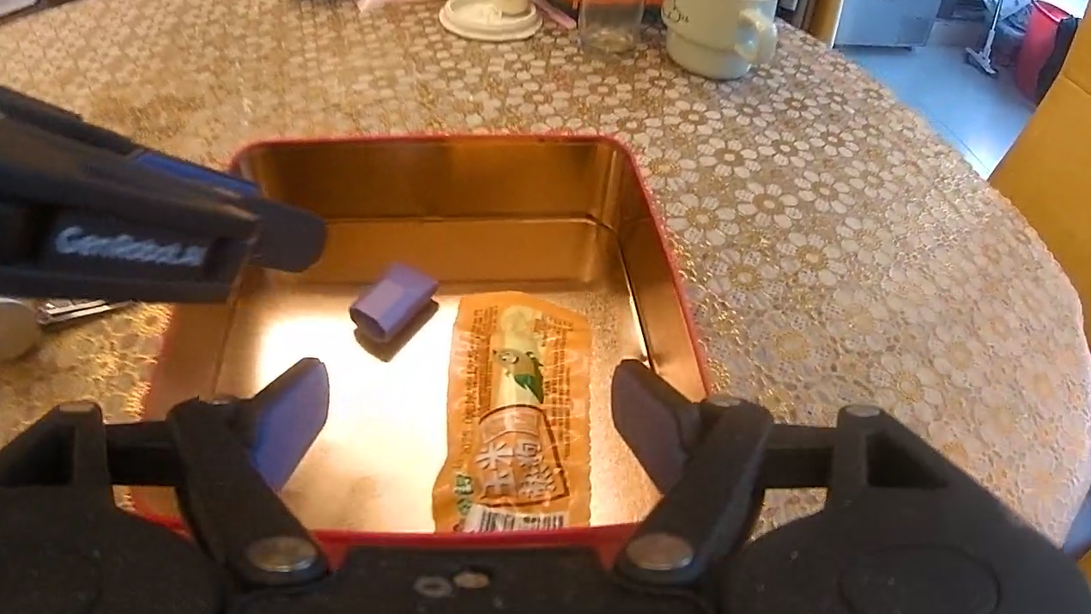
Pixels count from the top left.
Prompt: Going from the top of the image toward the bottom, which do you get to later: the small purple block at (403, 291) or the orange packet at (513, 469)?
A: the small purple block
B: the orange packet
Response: B

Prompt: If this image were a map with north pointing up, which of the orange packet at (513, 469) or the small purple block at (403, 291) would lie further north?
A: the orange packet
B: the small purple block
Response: B

